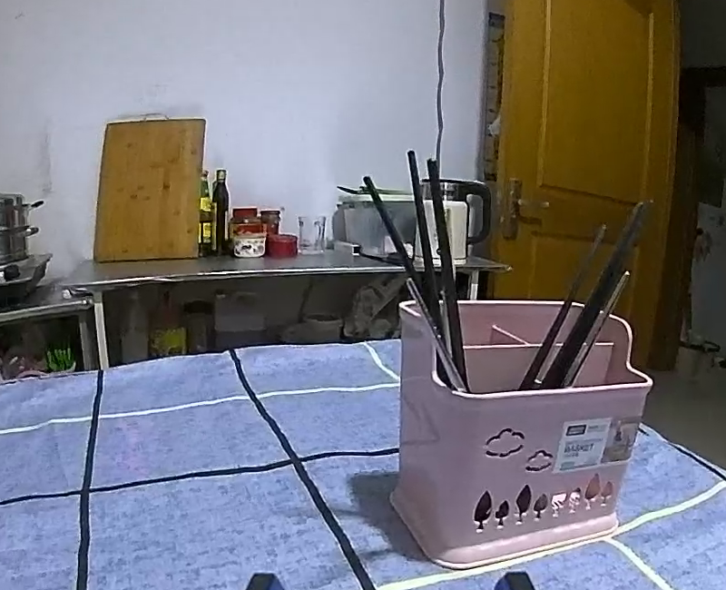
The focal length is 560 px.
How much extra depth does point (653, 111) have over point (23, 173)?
0.35 m
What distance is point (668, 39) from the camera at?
1.80 m
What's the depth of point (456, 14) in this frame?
1.88 m
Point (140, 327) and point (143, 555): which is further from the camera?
point (140, 327)
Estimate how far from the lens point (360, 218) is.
1.72 m
